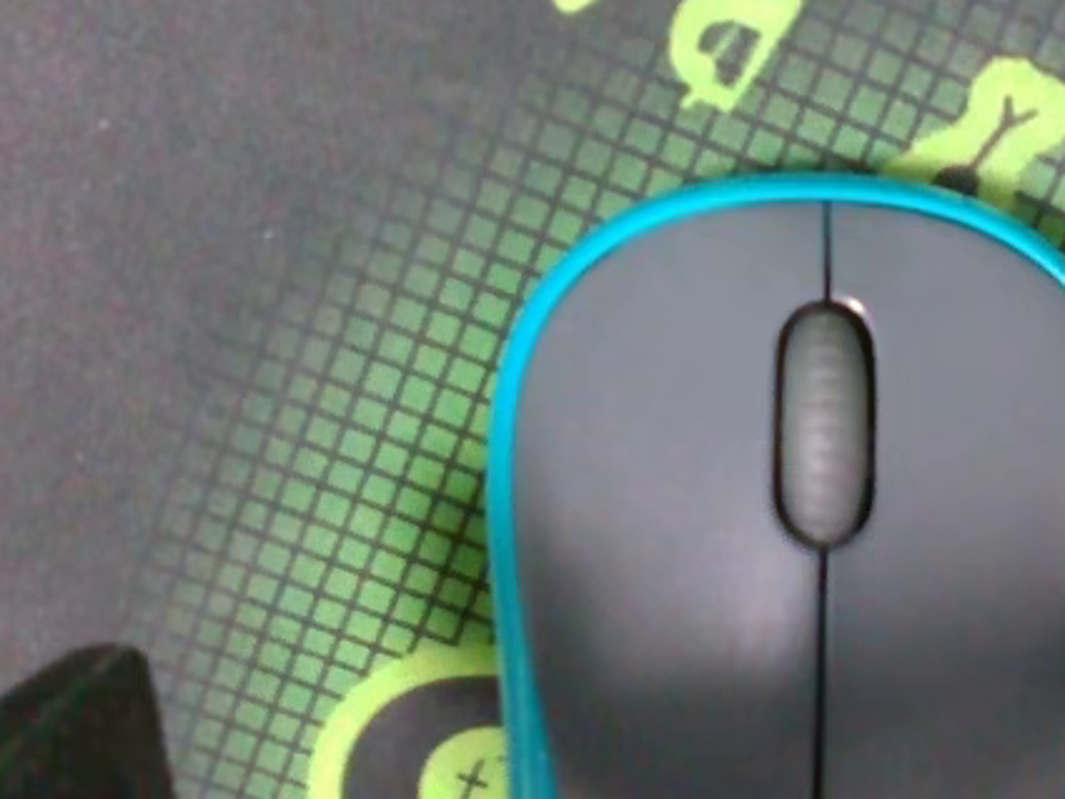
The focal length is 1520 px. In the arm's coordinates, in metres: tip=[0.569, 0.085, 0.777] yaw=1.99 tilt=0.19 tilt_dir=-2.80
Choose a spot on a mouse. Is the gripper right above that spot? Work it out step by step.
Mouse: at (820, 439)
Going straight down, the gripper lands at: (769, 724)
Error right in the picture ≈ 0.005 m
Error up in the picture ≈ 0.023 m
Picture right, in the arm's axes = (cos(yaw), sin(yaw)) = (cos(1.99), sin(1.99)) = (-0.407, 0.913)
Picture up, in the arm's axes = (-sin(yaw), cos(yaw)) = (-0.913, -0.407)
Move = error right * picture right + error up * picture up = 0.005 * (-0.407, 0.913) + 0.023 * (-0.913, -0.407) = (-0.023, -0.005) m
New position = tip + move = (0.569, 0.085) + (-0.023, -0.005) = (0.546, 0.080) m
Length of the move = sqrt((-0.023)^2 + (-0.005)^2) = 0.024 m
Lined up (within 0.02 m)? 0.024 >= 0.02, so no
